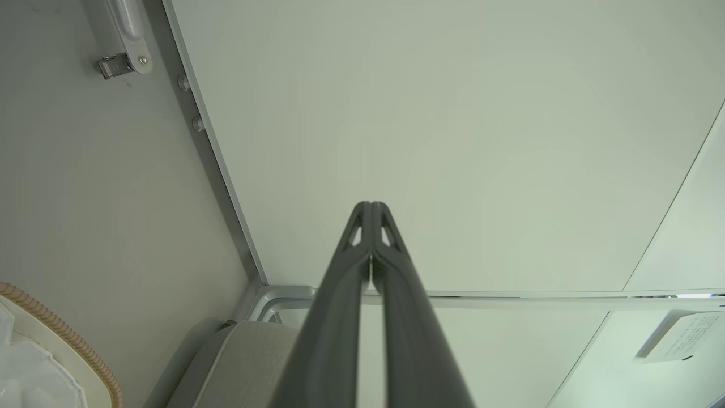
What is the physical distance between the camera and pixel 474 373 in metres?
1.058

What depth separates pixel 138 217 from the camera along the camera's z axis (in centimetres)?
53.9

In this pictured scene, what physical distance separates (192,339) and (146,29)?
2.386 feet

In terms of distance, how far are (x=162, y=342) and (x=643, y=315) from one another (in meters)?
1.343

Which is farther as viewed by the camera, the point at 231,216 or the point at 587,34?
the point at 231,216

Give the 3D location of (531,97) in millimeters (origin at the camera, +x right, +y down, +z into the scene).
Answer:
(332, -192, 539)

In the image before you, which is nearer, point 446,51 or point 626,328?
point 446,51

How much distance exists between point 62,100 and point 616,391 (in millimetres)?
1913

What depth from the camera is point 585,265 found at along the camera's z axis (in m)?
0.748

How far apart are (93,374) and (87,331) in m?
0.165

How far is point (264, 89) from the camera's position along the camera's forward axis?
1.936 ft

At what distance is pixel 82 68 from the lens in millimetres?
427

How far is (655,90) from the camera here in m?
0.501

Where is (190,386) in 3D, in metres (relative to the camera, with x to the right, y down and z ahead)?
(-0.370, 0.411, 0.563)

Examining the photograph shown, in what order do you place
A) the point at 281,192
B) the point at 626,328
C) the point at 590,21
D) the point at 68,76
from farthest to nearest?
the point at 626,328 → the point at 281,192 → the point at 590,21 → the point at 68,76

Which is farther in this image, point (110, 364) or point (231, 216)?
point (231, 216)

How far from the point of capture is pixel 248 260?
958mm

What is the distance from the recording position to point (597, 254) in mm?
725

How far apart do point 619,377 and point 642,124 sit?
3.525 ft

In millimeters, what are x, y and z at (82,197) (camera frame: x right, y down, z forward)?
(-465, 6, 433)

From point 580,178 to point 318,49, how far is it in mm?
638

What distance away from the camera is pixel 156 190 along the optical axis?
1.903 ft

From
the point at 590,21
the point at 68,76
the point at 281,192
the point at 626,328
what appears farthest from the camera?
the point at 626,328
